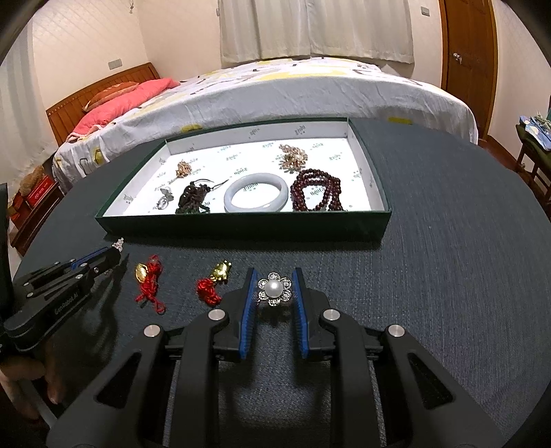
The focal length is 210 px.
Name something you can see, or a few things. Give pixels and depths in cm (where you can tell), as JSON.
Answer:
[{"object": "dark pendant", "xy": [193, 200], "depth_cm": 23.0}, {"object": "pale jade bangle", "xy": [256, 197]}, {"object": "pearl flower brooch", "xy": [274, 288], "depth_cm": 11.4}]

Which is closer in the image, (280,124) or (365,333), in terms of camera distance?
(365,333)

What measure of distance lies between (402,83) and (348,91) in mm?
145

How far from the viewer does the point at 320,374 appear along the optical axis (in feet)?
0.338

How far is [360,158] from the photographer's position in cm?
22.9

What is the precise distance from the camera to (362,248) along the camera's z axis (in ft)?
0.536

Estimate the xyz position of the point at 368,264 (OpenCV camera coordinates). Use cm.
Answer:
(7.4, 3.3, 15.3)

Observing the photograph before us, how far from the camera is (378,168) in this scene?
247mm

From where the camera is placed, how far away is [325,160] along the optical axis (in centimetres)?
25.8

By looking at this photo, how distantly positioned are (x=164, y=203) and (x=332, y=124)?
0.263 m

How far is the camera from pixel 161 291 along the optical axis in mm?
159

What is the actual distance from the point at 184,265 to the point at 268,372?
0.117m

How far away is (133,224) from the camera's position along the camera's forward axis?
0.192m

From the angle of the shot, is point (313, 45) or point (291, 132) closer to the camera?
point (291, 132)

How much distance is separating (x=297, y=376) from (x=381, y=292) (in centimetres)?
8.3

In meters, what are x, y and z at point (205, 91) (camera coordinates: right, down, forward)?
(-0.231, -0.436, 0.582)

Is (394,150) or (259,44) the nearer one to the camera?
(394,150)

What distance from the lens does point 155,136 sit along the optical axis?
0.571m
